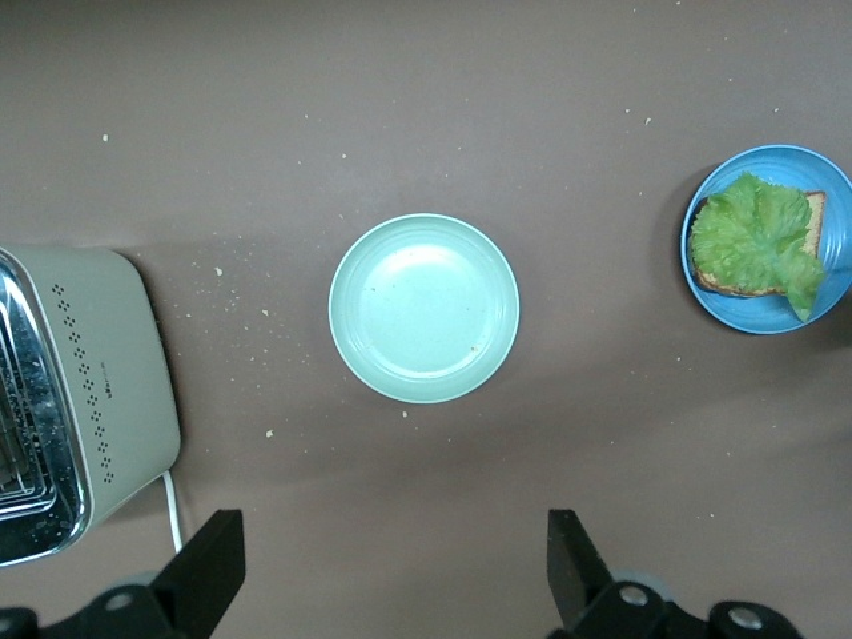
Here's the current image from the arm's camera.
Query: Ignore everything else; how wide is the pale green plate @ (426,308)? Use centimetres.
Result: 19.9 centimetres
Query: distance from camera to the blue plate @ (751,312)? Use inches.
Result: 22.1 inches
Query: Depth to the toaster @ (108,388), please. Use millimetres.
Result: 438 millimetres
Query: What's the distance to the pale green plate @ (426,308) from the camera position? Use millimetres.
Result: 556 millimetres
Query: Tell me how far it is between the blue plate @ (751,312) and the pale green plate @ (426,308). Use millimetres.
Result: 357 millimetres
